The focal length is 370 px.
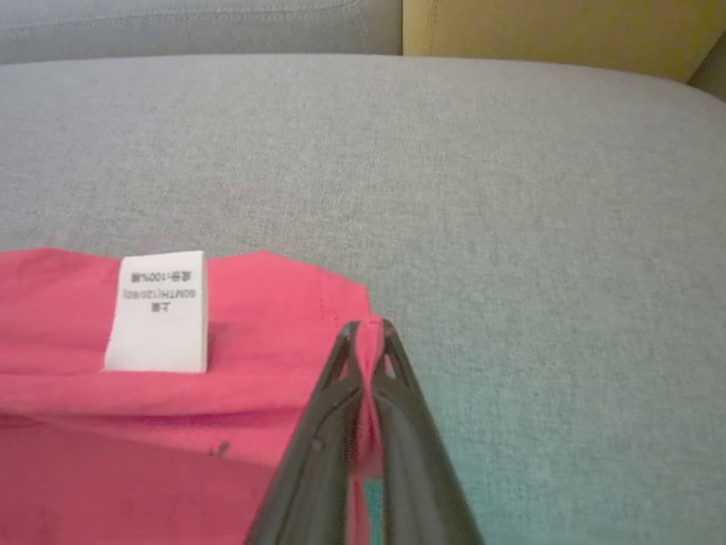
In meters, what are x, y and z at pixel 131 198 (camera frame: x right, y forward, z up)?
(-0.129, 0.209, 0.041)

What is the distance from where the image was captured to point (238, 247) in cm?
19.0

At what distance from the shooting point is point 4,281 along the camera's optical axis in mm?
164

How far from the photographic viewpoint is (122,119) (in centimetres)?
25.2

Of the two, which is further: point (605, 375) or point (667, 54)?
point (667, 54)

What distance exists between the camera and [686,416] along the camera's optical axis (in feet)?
0.49

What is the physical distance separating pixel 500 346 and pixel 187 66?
306 millimetres

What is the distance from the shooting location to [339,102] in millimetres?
259

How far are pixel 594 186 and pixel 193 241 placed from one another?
223 mm

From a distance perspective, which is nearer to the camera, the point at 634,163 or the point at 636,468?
the point at 636,468

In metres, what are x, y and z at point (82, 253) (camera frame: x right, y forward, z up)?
(-0.144, 0.189, 0.010)

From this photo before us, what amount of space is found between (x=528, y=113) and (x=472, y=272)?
0.14 meters

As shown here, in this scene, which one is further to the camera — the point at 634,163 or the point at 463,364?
the point at 634,163

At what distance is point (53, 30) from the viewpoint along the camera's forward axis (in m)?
0.43

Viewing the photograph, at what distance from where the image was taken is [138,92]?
272 millimetres

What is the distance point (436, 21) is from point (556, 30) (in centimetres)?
11.1

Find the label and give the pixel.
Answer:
(157, 312)

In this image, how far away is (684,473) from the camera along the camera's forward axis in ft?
0.46
